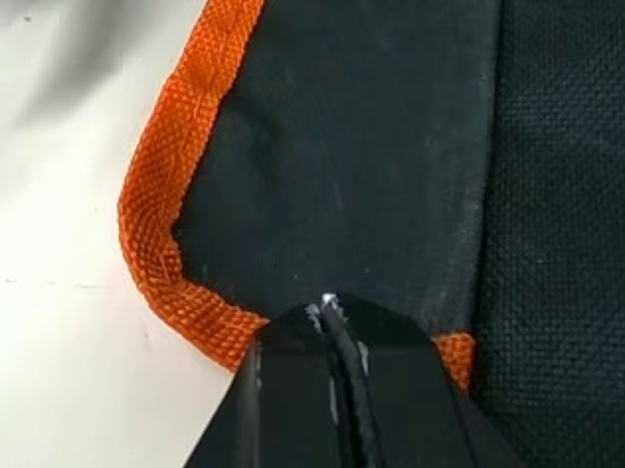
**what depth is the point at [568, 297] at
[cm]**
9.8 centimetres

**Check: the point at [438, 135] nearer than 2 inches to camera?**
no

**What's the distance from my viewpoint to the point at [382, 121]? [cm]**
12.3 centimetres

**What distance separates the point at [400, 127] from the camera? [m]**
0.121 metres

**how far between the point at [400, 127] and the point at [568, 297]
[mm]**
38 millimetres

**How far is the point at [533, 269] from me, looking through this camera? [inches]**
4.0 inches

